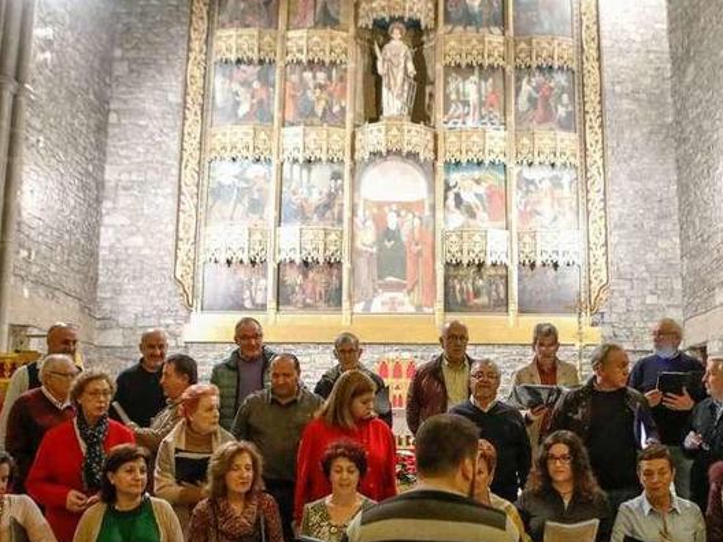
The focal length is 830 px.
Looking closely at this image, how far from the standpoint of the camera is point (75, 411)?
14.3 feet

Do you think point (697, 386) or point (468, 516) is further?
point (697, 386)

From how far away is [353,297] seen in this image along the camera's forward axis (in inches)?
505

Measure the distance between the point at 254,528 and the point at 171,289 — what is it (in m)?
9.91

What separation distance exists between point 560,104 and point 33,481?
36.4 feet

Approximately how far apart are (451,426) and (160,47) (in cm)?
1304

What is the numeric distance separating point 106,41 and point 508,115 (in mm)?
6531

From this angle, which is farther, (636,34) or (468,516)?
(636,34)

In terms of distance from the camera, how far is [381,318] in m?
12.6

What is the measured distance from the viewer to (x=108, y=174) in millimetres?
13711

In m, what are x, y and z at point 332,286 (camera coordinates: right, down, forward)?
(-0.44, 0.25, 12.97)

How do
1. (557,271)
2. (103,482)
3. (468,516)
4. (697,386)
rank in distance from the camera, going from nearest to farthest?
(468,516) < (103,482) < (697,386) < (557,271)

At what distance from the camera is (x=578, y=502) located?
12.3 ft

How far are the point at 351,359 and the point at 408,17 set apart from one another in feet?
30.4

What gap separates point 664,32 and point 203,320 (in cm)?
892

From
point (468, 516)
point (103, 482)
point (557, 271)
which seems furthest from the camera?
point (557, 271)

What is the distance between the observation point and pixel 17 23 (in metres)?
9.96

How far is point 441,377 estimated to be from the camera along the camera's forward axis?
17.5 ft

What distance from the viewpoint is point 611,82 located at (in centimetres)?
1352

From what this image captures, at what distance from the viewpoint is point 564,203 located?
13.0 metres

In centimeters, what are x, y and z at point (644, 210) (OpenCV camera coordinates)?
(456, -99, 1304)

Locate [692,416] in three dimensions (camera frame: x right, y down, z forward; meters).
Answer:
(2.04, 0.90, 4.93)

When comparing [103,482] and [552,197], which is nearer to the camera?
[103,482]
